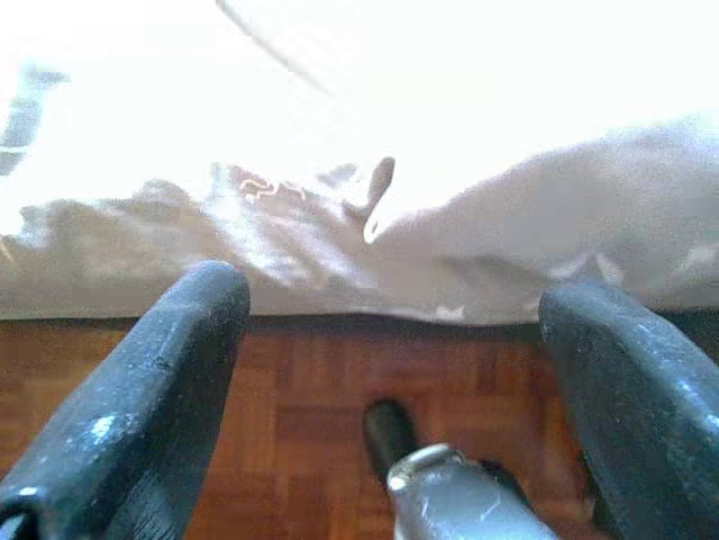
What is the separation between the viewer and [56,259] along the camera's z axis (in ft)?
0.749

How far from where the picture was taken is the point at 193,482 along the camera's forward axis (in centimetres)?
7.2

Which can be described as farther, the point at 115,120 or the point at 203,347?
the point at 115,120

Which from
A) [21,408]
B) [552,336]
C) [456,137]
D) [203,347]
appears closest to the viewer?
[203,347]

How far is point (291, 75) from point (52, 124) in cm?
12.0

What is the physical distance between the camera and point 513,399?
0.672 m

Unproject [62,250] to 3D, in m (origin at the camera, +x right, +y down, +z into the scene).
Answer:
(-0.150, -0.009, 0.226)

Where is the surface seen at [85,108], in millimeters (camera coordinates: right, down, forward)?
(-136, -79, 223)

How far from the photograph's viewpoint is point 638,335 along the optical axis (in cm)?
7.1

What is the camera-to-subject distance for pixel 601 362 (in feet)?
0.254

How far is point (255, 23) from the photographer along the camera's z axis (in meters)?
0.229

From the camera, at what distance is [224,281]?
0.091m

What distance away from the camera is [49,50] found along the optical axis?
22.3cm

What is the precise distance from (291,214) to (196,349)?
16.3 cm

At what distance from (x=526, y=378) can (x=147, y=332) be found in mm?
685

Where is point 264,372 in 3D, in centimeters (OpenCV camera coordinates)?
(-14.3, 15.4, 66.6)

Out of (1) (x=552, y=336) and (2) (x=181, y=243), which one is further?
(2) (x=181, y=243)

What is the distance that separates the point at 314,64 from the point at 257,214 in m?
0.081

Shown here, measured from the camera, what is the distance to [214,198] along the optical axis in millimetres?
222

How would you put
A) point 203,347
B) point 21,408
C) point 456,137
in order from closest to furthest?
point 203,347 → point 456,137 → point 21,408

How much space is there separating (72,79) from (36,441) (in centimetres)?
22.8

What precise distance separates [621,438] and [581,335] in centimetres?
1.9
